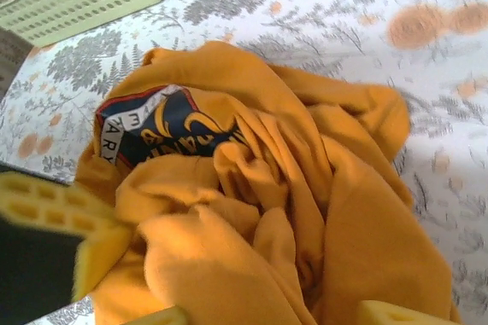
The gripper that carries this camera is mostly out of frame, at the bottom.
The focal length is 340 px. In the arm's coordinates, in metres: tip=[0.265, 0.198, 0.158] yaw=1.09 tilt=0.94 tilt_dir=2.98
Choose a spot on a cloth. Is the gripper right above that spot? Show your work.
Cloth: at (282, 224)
Spot straight below the gripper: (280, 317)
Offset right in the picture ≈ -0.018 m
Offset up in the picture ≈ 0.045 m
Picture right, in the arm's axes = (cos(yaw), sin(yaw)) = (cos(1.09), sin(1.09)) = (0.462, 0.887)
Picture up, in the arm's axes = (-sin(yaw), cos(yaw)) = (-0.887, 0.462)
Move = offset right × picture right + offset up × picture up = -0.018 × (0.462, 0.887) + 0.045 × (-0.887, 0.462) = (-0.048, 0.005) m
Target = tip + move = (0.265, 0.198) + (-0.048, 0.005) = (0.217, 0.203) m
Length of the move = √((-0.048)² + 0.005²) = 0.048 m
Lined up (within 0.02 m)? 0.048 ≥ 0.02, so no
